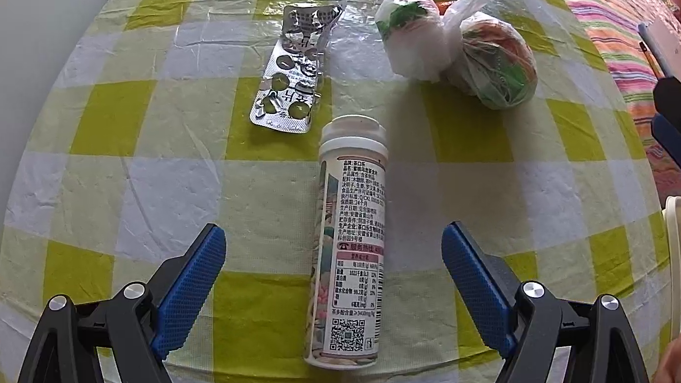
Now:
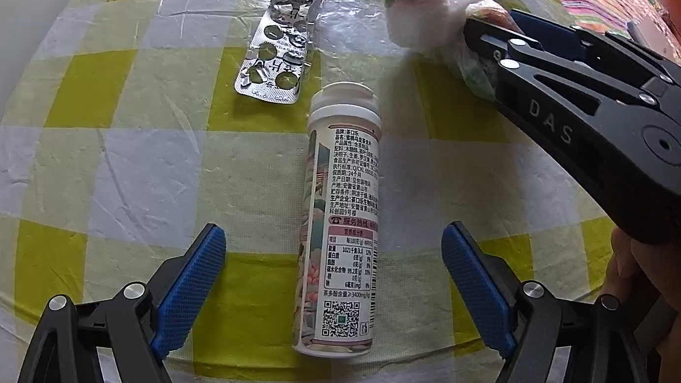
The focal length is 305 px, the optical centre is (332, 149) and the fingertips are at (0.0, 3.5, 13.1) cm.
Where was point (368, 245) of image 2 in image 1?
[374, 268]
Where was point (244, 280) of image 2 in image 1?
[261, 297]
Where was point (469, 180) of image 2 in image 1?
[475, 201]
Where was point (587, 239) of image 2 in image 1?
[595, 253]
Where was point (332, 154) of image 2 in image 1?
[340, 184]
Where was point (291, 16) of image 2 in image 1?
[302, 44]
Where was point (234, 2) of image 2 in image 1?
[247, 31]
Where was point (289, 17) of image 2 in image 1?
[300, 46]
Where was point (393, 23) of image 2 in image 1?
[392, 53]
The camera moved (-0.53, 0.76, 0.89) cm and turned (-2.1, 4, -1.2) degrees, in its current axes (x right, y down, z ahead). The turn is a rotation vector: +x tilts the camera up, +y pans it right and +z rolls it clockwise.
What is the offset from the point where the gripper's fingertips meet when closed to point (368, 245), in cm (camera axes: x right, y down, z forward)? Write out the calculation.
In image 1: (374, 268)
Lens distortion: small
Without the rotation = (374, 268) rotated by (2.1, -4, 1.2) degrees = (350, 255)
Shift in x = 350 - 368 = -18 px
Pixels from centre = 350 - 332 = 18 px
Depth = (focal length * move right - pixels from centre * move ahead) / shift = (305 * (-0.53) - 18 * 0.89) / (-18) = (-161.65 - 16.02) / (-18) = -177.67 / (-18) = 9.9 cm
Right of the camera = (x - centre x) * depth / focal length = (368 - 332) * 9.9 / 305 = 1.2 cm
Down from the camera = (y - centre y) * depth / focal length = (245 - 149) * 9.9 / 305 = 3.1 cm
From the fingertips = (right, down, depth) - fingertips = (1.2, 3.1, 9.9) - (0.0, 3.5, 13.1) = (1.2, -0.4, -3.2) cm
Between the fingers? maybe
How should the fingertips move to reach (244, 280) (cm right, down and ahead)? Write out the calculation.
In image 1: (261, 297)
Lens distortion: too large to triangulate
Depth: about 11.2 cm
Right of the camera: about -3.6 cm
Down from the camera: about 5.3 cm
From the fingertips = (right, down, depth) - fingertips = (-3.6, 5.3, 11.2) - (0.0, 3.5, 13.1) = (-3.6, 1.8, -1.9) cm
Between the fingers? maybe
